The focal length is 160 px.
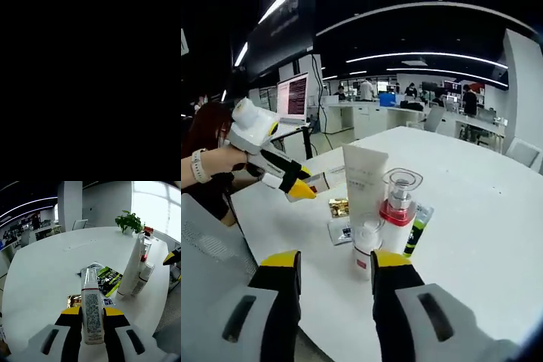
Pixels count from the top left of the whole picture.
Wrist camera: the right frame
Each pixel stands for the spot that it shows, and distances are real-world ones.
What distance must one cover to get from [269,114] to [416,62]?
5.891 m

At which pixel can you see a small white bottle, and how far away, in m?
(364, 247), 0.171 m

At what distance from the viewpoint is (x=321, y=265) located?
0.780 feet

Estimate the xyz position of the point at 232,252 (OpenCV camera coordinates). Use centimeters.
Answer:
(-25.2, 14.8, 21.6)

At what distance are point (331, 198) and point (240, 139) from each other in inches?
10.56

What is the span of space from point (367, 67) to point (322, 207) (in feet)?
18.668

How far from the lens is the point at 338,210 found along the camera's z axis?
362mm

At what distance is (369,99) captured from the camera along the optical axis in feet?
13.083

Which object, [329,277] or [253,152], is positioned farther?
[329,277]

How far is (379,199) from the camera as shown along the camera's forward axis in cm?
18.5

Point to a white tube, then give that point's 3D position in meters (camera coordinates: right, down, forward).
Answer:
(364, 185), at (0.002, 0.005, 0.188)

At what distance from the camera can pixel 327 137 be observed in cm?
323.2

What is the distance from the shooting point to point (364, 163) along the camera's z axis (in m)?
0.179

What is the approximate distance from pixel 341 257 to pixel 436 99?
430.6 cm

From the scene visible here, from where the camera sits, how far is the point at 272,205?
0.375 meters

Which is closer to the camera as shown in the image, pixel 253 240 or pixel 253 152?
pixel 253 152

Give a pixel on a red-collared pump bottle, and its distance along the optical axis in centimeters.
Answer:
(398,211), 16.8 centimeters

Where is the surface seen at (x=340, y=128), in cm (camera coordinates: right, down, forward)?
(-48.7, -126.8, 363.1)

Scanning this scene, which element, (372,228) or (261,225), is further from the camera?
(261,225)

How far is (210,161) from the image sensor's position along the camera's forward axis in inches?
6.82
